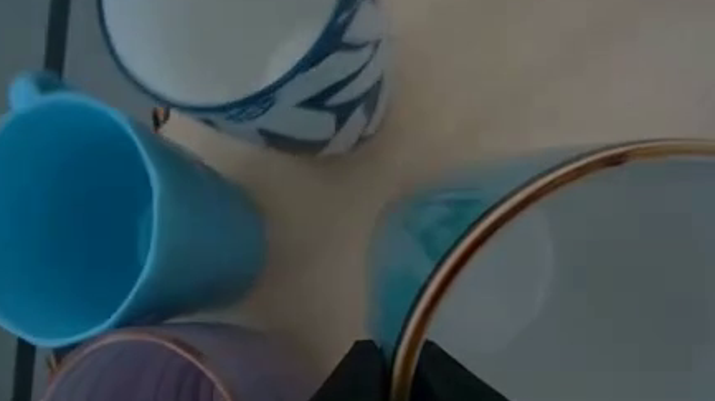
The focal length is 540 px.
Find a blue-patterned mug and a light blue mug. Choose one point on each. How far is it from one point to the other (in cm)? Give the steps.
Blue-patterned mug: at (255, 50), depth ≈ 15.4 cm
Light blue mug: at (111, 233), depth ≈ 23.9 cm
Offset across the image ≈ 9.2 cm
Depth offset = 23.9 - 15.4 = 8.5 cm
Straight-line distance = sqrt(offset across the image^2 + depth offset^2) = sqrt(9.2^2 + 8.5^2) = 12.5 cm
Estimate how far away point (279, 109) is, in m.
0.16
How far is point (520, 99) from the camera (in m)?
0.23
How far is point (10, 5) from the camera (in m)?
1.57
